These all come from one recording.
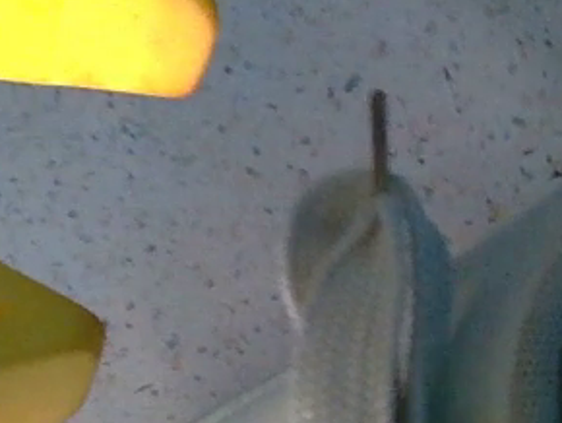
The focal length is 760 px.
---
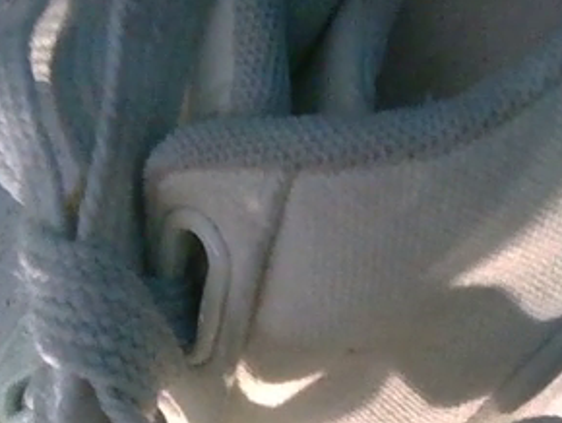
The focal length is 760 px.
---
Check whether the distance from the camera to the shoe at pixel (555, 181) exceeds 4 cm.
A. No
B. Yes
B
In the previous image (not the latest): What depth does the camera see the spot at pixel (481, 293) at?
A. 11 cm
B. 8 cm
A
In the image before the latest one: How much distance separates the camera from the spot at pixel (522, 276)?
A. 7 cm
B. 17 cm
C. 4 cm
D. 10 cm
D
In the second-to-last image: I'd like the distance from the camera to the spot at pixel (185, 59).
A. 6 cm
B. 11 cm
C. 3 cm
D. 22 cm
B
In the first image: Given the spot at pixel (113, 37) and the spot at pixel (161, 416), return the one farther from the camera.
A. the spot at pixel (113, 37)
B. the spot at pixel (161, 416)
B
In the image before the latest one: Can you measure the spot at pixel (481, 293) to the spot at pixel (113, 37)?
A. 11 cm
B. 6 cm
B
